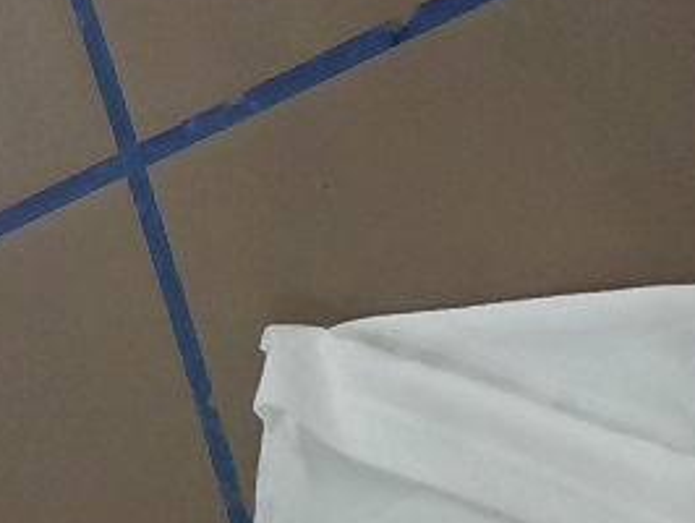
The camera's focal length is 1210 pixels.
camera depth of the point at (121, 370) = 50cm.
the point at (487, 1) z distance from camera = 42cm.
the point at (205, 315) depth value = 48cm.
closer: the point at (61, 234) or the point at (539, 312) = The point at (539, 312).
